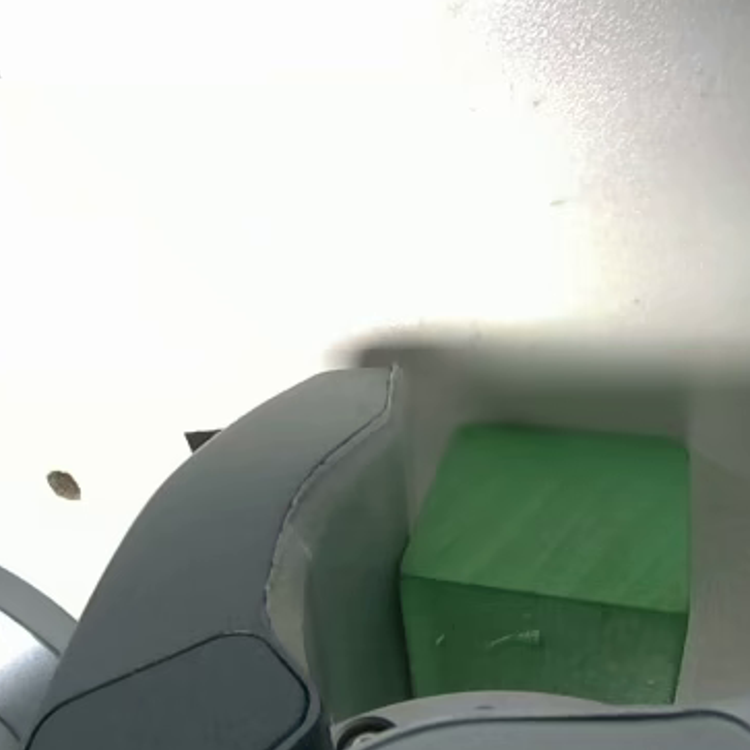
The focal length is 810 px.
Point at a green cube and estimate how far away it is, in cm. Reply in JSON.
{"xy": [542, 581], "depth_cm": 11.3}
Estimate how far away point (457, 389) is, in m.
0.141
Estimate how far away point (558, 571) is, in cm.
11.4
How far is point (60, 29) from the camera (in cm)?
12.2
